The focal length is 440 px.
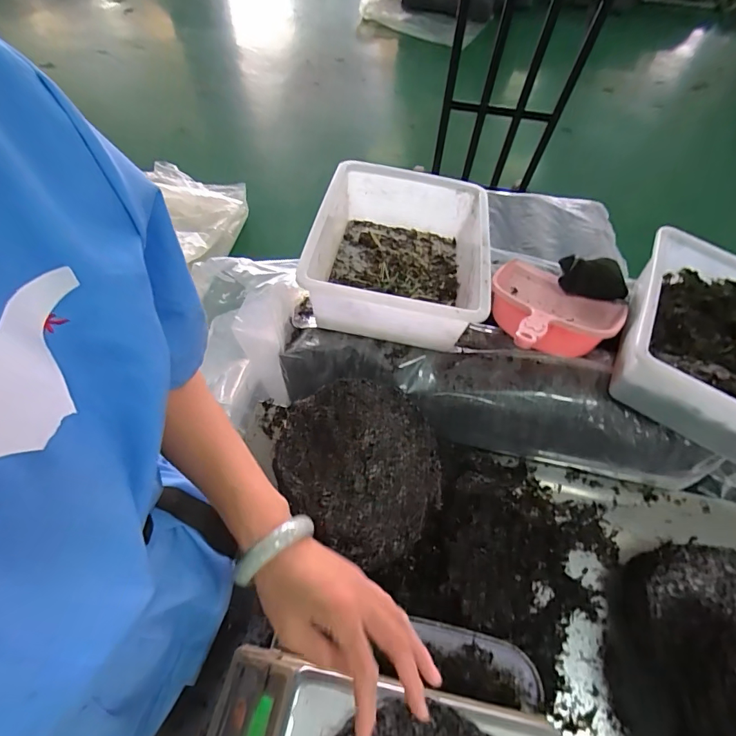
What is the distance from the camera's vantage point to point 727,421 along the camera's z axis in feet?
1.909

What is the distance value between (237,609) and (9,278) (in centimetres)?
57.5

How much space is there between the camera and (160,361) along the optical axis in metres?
0.272

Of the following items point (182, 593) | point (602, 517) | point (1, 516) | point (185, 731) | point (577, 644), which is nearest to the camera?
point (1, 516)

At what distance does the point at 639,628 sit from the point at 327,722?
525 millimetres

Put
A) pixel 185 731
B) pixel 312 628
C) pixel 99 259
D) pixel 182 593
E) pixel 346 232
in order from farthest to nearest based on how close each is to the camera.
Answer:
pixel 346 232, pixel 185 731, pixel 182 593, pixel 312 628, pixel 99 259

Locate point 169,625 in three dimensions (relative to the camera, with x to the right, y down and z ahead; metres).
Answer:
(-0.184, 0.240, 0.410)

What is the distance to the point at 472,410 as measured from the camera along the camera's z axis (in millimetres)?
705

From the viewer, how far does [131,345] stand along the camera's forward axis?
25.2 cm

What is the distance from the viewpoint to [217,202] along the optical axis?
1907mm

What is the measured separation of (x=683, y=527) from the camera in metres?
0.736

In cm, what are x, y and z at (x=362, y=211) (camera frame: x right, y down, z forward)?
(-1.1, -30.9, 86.9)

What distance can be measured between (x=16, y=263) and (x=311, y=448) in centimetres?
39.5

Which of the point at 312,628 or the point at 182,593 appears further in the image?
the point at 182,593

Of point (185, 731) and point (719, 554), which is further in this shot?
point (719, 554)

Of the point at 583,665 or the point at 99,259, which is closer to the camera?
the point at 99,259

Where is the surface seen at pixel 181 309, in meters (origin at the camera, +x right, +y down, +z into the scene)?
(-0.139, -0.044, 0.329)

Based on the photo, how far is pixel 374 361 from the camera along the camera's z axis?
2.282ft

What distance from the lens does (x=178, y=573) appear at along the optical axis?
1.384 feet

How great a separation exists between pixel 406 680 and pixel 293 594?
10.3 cm

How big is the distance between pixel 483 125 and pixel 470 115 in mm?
108

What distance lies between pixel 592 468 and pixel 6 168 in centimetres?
81.1

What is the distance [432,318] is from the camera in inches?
24.08
